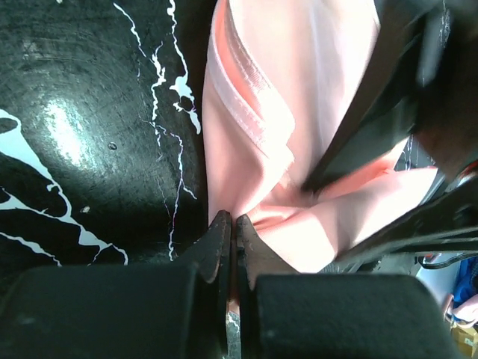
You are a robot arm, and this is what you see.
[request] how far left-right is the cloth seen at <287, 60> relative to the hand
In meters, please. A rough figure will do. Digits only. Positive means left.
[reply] -0.03
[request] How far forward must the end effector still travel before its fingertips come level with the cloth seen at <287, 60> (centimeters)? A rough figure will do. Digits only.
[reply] 8
